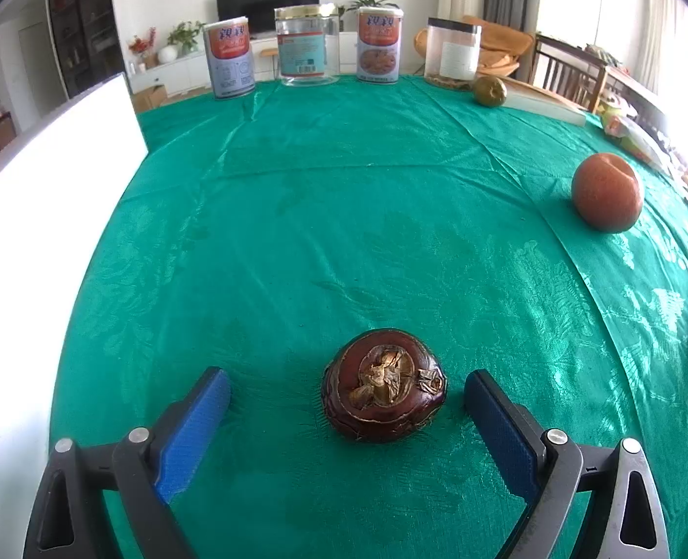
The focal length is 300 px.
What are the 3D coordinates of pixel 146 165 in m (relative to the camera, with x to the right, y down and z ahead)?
(-0.195, -0.114, 0.238)

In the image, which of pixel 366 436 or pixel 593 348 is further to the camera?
pixel 593 348

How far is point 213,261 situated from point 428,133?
0.223 metres

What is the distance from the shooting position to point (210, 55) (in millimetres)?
297

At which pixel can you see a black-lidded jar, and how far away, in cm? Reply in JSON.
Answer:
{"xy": [451, 50], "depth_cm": 33.0}

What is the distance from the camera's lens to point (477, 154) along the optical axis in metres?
0.234

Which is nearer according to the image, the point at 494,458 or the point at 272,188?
the point at 494,458

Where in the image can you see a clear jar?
(307, 46)

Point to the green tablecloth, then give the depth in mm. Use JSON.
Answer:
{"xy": [348, 220], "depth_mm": 174}

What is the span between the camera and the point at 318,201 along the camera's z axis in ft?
0.607

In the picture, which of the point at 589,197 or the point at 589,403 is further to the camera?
the point at 589,197

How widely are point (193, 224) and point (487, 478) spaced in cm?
20.7

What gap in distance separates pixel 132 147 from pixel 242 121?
4.78 inches

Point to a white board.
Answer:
(30,220)

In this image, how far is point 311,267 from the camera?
5.96 inches

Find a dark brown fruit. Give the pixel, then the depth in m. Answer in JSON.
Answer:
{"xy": [384, 392], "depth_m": 0.090}

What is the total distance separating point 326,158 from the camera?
221mm

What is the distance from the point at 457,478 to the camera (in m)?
0.088

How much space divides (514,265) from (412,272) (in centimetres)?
6.3

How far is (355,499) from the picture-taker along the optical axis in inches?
3.37

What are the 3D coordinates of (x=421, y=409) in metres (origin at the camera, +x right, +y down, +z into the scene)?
(0.025, 0.043, 0.091)

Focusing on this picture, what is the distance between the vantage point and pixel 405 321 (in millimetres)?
131
